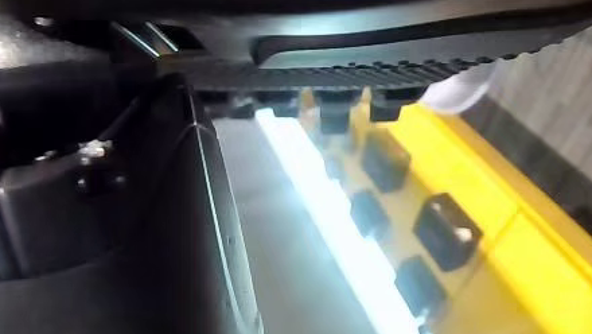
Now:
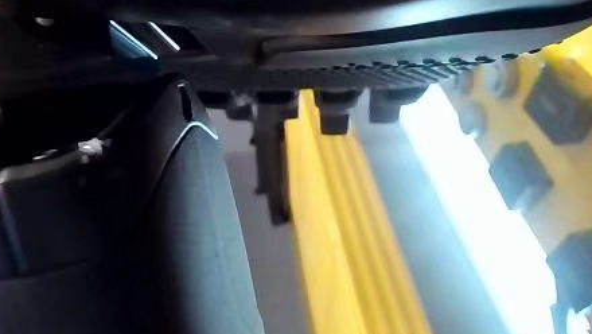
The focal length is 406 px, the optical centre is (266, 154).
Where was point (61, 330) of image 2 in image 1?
on the gripper
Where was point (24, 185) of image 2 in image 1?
on the gripper
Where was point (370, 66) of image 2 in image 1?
on the gripper
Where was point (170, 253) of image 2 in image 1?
on the gripper
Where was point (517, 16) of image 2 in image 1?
on the gripper
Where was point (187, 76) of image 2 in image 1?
on the gripper
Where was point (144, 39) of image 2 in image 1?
on the gripper
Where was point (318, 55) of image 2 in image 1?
on the gripper
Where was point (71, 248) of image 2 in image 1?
on the gripper
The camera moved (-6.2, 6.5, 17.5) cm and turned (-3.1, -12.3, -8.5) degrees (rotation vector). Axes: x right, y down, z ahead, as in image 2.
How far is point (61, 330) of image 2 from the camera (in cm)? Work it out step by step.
Same point in image 1: it moves with the camera, so can't triangulate
Depth by eye ~ 5.2 cm
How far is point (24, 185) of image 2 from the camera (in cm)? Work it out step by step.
Same point in image 1: it moves with the camera, so can't triangulate
Depth by eye ~ 4.7 cm
